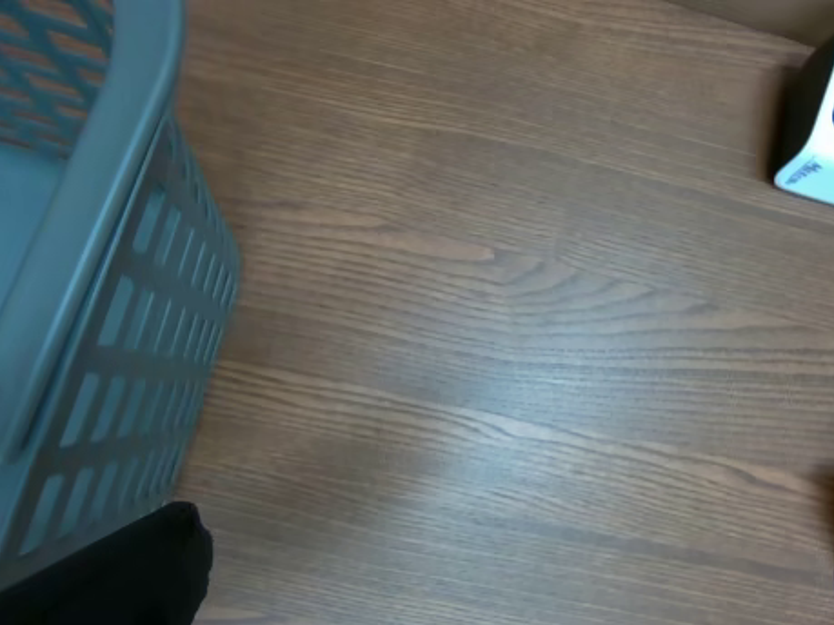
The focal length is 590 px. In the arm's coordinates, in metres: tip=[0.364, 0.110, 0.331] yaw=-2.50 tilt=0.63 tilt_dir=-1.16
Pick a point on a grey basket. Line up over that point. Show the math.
Grey basket: pixel (77, 311)
Spot straight below the gripper: (417, 448)
Error right in the picture ≈ -0.106 m
Error up in the picture ≈ 0.048 m
Picture right, in the arm's axes = (cos(yaw), sin(yaw)) = (cos(-2.50), sin(-2.50)) = (-0.801, -0.598)
Picture up, in the arm's axes = (-sin(yaw), cos(yaw)) = (0.598, -0.801)
Move = error right × picture right + error up × picture up = -0.106 × (-0.801, -0.598) + 0.048 × (0.598, -0.801) = (0.114, 0.025) m
New position = tip + move = (0.364, 0.110) + (0.114, 0.025) = (0.478, 0.135) m
Distance to move = √(0.114² + 0.025²) = 0.117 m
Lined up already (within 0.02 m)? 0.117 ≥ 0.02, so no
